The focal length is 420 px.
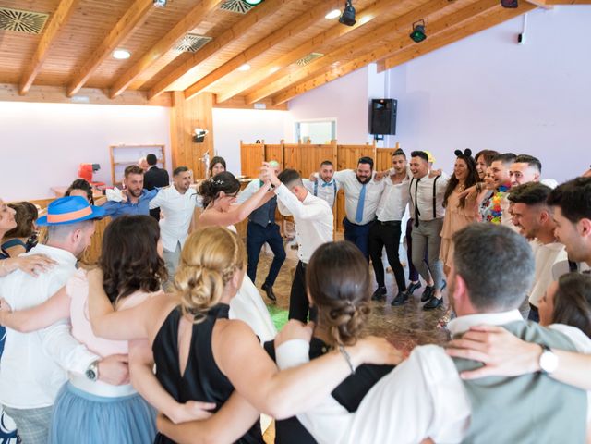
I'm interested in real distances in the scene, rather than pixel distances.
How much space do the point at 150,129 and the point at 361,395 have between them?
30.0 ft

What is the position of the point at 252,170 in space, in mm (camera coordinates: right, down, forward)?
(-882, -1053, 8711)

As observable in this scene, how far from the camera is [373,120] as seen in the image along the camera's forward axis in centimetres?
917

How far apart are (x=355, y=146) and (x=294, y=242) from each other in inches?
75.0

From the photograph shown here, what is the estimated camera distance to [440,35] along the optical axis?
8.21 m

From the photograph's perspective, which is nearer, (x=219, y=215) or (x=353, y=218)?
(x=219, y=215)

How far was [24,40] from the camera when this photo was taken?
5.80 metres

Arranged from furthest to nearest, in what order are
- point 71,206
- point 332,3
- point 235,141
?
point 235,141 > point 332,3 > point 71,206

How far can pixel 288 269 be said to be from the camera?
612 centimetres

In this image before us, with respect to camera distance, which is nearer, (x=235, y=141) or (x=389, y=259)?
(x=389, y=259)

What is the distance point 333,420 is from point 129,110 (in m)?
9.08

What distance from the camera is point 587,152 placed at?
685cm

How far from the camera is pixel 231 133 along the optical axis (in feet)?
34.7

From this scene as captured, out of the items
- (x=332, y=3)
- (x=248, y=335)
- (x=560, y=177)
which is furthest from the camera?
(x=560, y=177)

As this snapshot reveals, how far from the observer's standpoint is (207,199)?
323 centimetres

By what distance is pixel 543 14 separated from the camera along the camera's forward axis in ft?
23.1

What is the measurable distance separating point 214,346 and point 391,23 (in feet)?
24.6

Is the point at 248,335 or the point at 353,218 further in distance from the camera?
the point at 353,218

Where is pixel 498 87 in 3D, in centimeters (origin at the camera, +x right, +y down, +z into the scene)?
(370, -245, 773)

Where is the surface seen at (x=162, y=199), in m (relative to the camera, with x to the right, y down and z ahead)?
(-1.36, -0.23, 4.34)

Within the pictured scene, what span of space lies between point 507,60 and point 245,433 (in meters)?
8.23

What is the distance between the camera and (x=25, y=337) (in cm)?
164

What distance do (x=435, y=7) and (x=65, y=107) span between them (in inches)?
268
